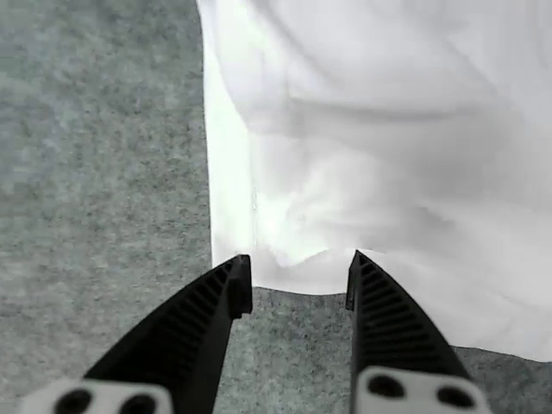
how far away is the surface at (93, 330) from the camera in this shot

About 177 mm

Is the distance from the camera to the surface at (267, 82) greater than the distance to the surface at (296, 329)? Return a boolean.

False

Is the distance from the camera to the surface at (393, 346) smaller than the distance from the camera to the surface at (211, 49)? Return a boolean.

True

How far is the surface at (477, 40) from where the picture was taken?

About 128 mm

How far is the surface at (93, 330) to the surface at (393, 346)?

About 143 mm

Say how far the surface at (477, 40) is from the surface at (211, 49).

About 86 mm

